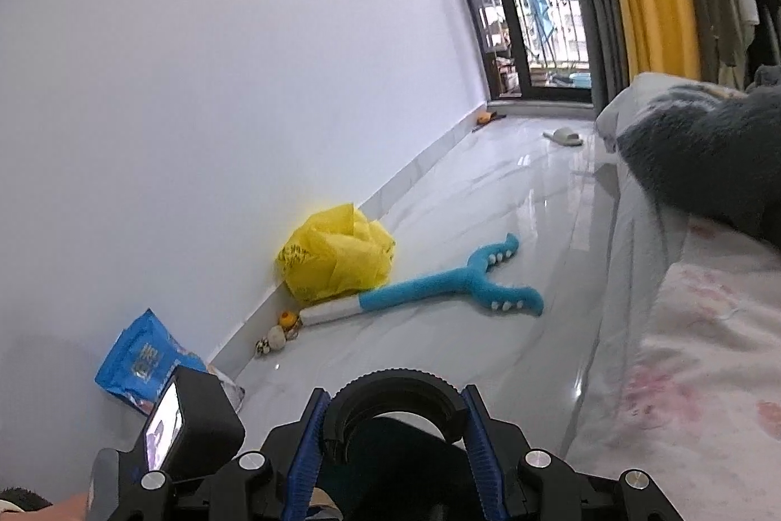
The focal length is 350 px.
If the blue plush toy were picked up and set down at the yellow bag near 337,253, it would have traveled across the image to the left.
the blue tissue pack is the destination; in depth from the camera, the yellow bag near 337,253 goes closer
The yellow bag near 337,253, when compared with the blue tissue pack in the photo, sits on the right.
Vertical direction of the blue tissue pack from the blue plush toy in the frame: down
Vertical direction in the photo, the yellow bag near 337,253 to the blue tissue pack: down.
